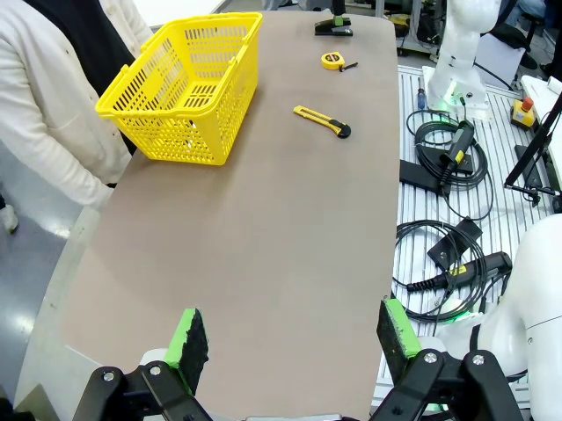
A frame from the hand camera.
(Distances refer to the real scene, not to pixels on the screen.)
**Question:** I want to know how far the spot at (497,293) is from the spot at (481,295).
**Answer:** I'd say 1.9 inches.

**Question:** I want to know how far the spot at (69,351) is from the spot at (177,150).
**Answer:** I'd say 56.2 inches.

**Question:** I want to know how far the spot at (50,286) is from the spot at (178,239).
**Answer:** I'd say 61.2 inches.

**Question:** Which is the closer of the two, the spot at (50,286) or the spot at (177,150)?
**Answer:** Closer: the spot at (177,150)

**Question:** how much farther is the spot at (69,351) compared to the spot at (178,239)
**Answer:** Roughly 28.5 inches farther from the camera.

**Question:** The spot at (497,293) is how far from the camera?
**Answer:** It's 22.2 inches away.

